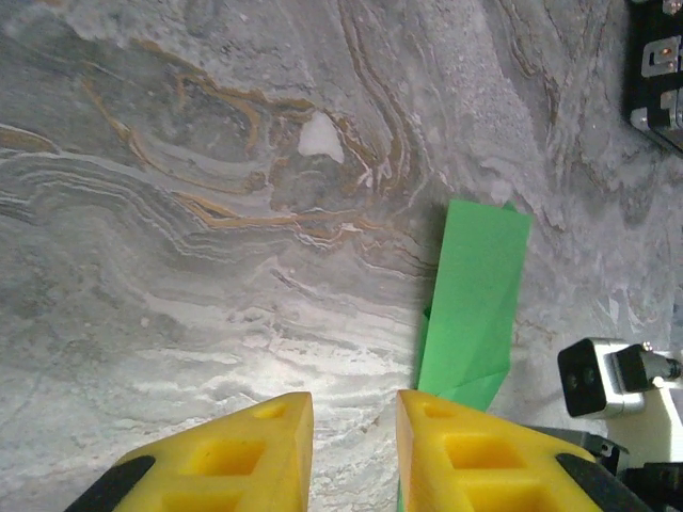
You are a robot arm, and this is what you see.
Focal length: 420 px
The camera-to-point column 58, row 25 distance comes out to 0.105m.
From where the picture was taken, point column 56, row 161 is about 0.107m away.
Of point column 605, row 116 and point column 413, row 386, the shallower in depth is point column 413, row 386.
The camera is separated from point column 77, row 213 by 0.111m.
